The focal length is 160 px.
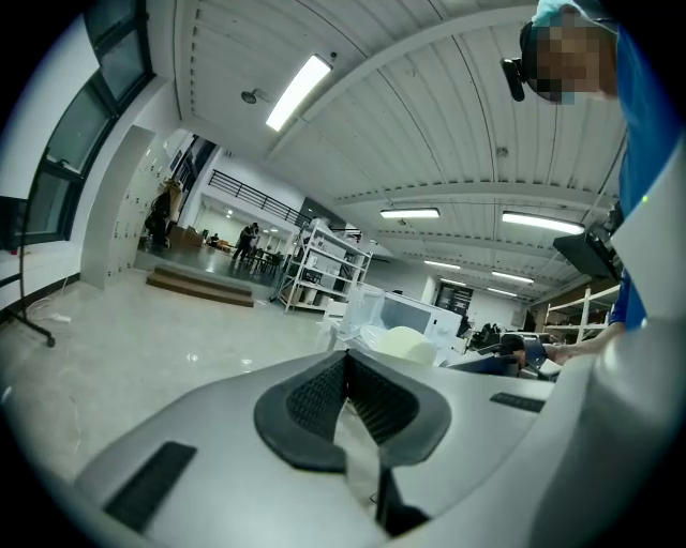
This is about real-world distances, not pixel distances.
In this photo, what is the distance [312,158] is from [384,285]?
3.75 metres

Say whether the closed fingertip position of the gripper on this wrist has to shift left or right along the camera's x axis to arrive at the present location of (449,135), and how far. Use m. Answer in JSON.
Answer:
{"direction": "right", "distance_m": 1.181}

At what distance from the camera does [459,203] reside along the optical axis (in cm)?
242.3

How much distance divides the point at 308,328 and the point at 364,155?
9.847 ft

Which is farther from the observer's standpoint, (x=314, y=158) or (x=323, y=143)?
(x=314, y=158)

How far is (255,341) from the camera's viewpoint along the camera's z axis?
65.05 inches

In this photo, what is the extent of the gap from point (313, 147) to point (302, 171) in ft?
2.97

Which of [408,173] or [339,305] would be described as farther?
[408,173]

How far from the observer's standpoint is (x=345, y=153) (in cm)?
227.0

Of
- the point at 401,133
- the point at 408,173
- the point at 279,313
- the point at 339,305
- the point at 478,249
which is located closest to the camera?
the point at 339,305

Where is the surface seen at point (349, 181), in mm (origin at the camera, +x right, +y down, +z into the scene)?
(93, -1849, 3014)

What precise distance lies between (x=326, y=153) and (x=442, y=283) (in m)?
4.62

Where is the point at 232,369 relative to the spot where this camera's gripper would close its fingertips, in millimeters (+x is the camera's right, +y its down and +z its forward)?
(-957, 763, 965)

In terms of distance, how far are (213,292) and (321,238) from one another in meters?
2.35

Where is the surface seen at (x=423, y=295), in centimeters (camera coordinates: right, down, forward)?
(213.6, 63.3, 413.3)

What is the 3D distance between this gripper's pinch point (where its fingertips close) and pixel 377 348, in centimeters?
11.7

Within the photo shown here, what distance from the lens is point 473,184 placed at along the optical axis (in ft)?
5.90

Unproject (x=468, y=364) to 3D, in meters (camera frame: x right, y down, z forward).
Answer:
(0.162, 0.120, 0.165)

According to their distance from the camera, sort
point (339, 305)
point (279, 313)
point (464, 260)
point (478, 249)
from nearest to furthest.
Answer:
1. point (339, 305)
2. point (279, 313)
3. point (478, 249)
4. point (464, 260)

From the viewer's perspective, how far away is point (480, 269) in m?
3.83

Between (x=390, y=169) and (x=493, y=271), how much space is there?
3971mm

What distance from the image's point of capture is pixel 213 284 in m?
2.33

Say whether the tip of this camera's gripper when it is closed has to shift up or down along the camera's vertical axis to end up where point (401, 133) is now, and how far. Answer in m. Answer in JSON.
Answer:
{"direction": "up", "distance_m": 1.776}

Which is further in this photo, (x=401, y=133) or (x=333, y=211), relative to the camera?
(x=333, y=211)

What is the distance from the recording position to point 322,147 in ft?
7.30

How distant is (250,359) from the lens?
132.3cm

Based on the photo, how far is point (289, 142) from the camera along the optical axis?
223.7cm
